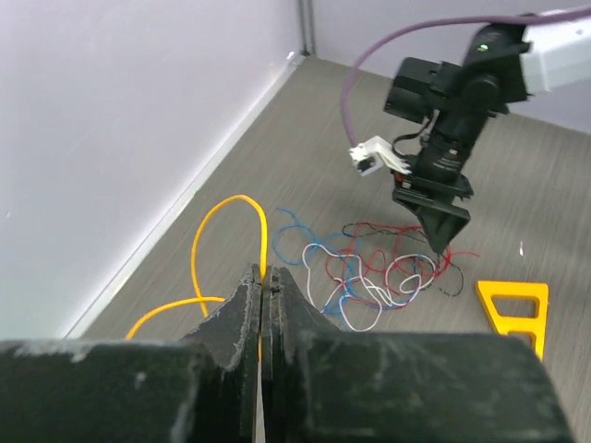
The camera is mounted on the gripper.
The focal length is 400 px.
**Estimate the camera's range to point (x=584, y=230). Use inches. Roughly is fine.**
26

**Estimate the camera's range to point (x=376, y=28). Use inches. Roughly is fine.**
33

**Estimate the camera's range to point (x=13, y=41). Use inches. Roughly is fine.**
16

**Estimate the camera's range to point (x=60, y=80). Use inches. Roughly is fine.**
19

